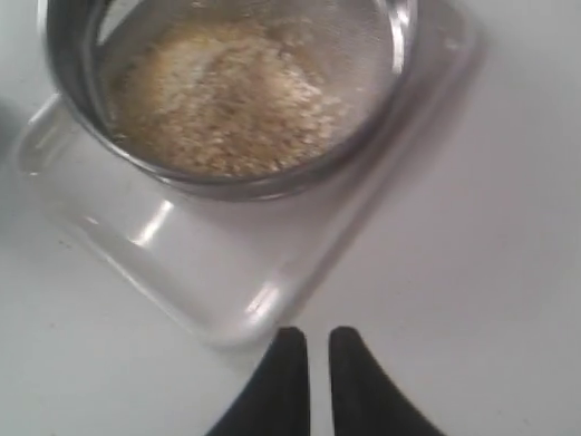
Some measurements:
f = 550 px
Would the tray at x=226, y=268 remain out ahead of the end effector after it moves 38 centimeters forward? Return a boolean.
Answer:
false
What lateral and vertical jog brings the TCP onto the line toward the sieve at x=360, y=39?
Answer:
3.8 centimeters to the right and 7.2 centimeters up.
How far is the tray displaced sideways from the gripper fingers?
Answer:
About 4.2 centimeters to the left, I think.
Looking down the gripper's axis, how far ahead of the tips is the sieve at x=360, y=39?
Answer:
27.4 centimeters from the fingertips.
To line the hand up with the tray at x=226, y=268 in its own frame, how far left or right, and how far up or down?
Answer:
Move the gripper 4.2 centimeters to the left and 4.8 centimeters down.
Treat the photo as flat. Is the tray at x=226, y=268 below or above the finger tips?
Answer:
In the photo, the tray at x=226, y=268 is above the finger tips.
